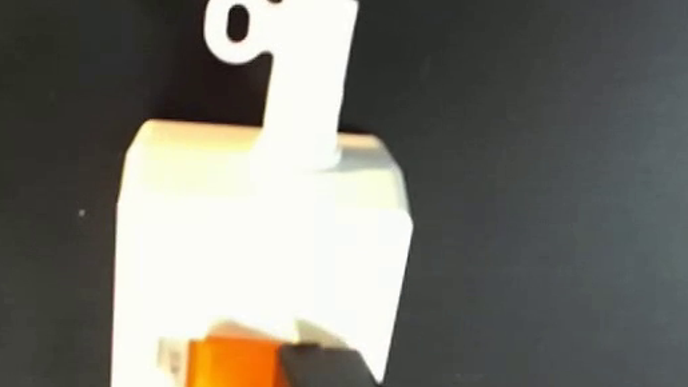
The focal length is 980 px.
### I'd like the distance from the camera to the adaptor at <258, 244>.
17 centimeters or so.

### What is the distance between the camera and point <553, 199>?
Roughly 21 centimeters from the viewpoint.

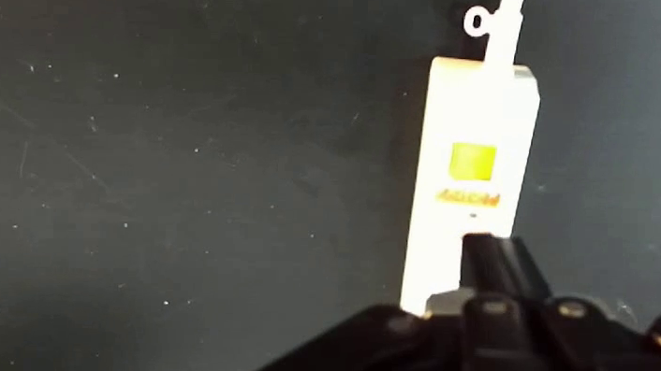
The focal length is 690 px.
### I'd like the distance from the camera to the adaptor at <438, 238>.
35 centimeters or so.

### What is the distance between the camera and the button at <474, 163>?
Roughly 33 centimeters from the viewpoint.

